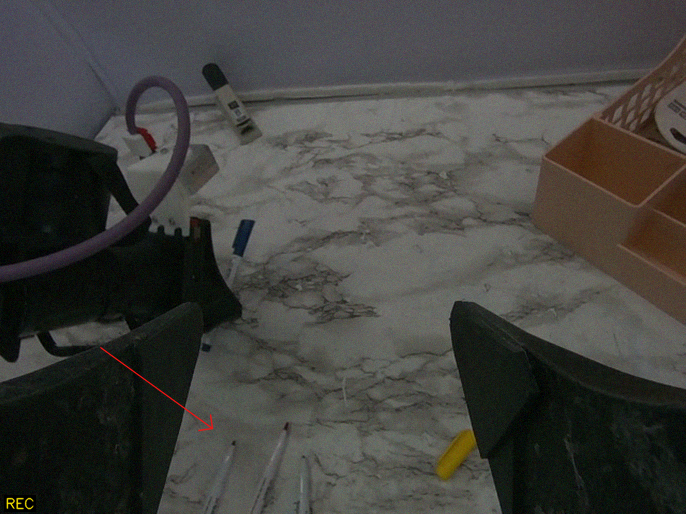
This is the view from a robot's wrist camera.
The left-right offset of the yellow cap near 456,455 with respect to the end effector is 8.9 centimetres to the right.
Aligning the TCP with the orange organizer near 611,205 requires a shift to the right.
